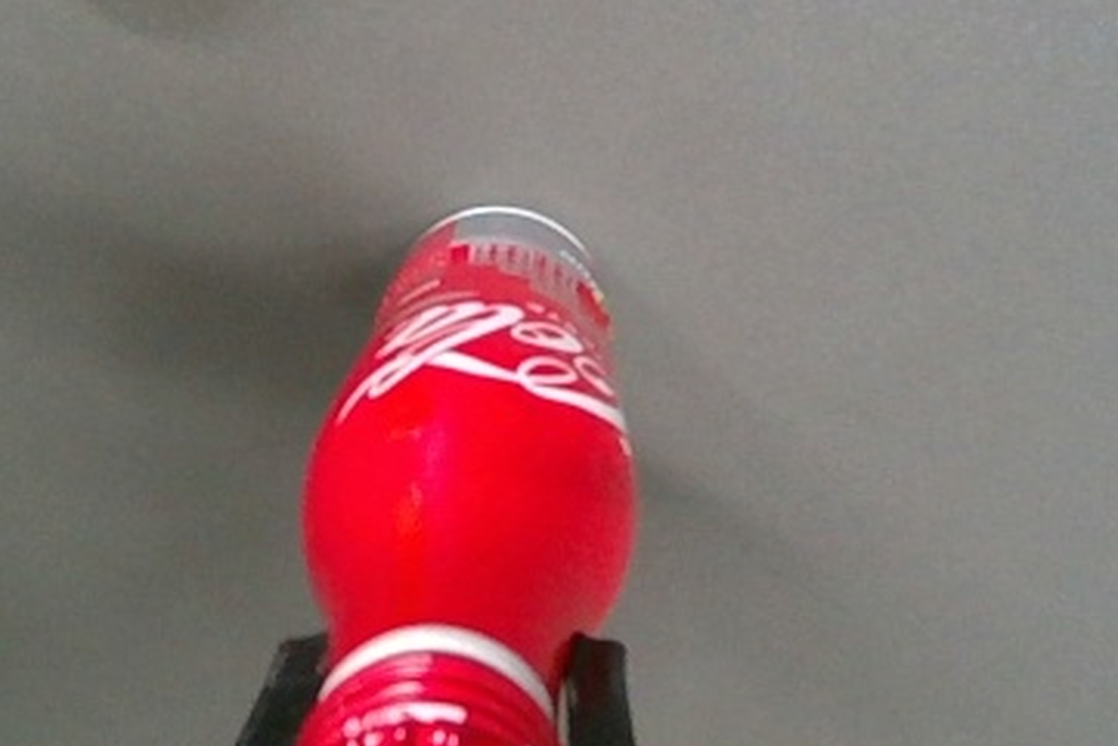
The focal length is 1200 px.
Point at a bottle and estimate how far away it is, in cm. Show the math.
Location: (472, 465)
Endpoints: (313, 586), (610, 608)
Size in pixels = sqrt((610 - 313)^2 + (608 - 586)^2) = 298 px
Actual size ≈ 3.7 cm
Depth = focal length * actual size / size in pixels = 1200 * 3.7 / 298 = 14.9 cm
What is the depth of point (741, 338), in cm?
27.5
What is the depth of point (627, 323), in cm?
27.4
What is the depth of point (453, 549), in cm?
13.6
